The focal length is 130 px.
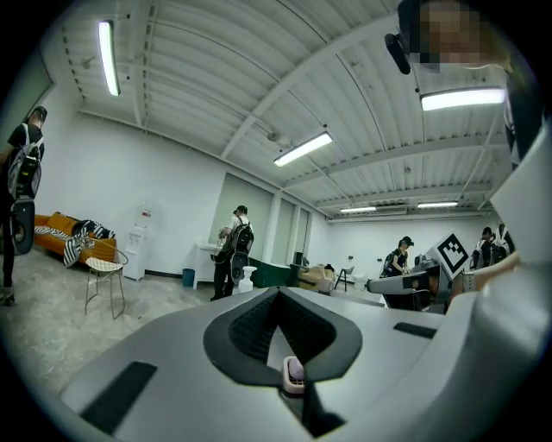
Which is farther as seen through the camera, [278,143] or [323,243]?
[323,243]

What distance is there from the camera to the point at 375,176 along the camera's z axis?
254.4cm

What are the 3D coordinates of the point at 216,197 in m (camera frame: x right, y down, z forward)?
(-1.298, -0.585, 2.744)

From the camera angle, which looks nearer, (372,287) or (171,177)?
(372,287)

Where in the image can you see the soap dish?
(293,374)

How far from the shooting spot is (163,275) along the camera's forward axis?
1965 millimetres

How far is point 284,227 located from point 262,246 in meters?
0.970

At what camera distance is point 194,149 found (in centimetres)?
239.2

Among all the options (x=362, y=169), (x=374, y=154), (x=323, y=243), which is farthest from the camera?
(x=323, y=243)

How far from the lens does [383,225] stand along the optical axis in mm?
3825

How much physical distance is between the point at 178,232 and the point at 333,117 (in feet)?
10.960

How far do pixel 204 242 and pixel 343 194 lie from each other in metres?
3.709

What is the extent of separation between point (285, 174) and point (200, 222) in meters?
2.393

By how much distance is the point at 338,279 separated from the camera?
3597 millimetres

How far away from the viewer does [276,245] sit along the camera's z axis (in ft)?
12.868

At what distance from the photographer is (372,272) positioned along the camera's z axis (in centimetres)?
380.8

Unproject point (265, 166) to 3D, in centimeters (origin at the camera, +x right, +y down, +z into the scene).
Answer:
(-24.3, -144.4, 311.7)

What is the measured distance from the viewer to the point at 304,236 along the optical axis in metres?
4.617
